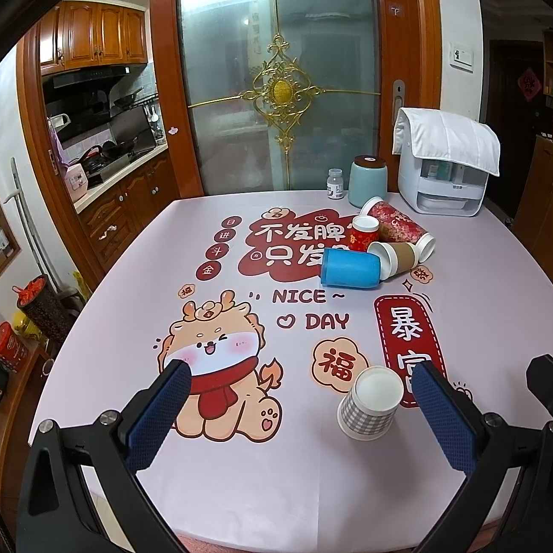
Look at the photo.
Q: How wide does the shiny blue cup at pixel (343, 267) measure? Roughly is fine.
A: 6cm
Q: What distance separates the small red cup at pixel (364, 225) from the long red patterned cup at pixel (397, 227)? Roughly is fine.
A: 8cm
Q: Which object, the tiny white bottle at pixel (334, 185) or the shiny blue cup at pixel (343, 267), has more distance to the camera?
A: the tiny white bottle
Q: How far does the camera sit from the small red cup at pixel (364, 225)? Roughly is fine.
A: 49cm
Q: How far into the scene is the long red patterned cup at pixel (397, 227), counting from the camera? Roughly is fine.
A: 51cm
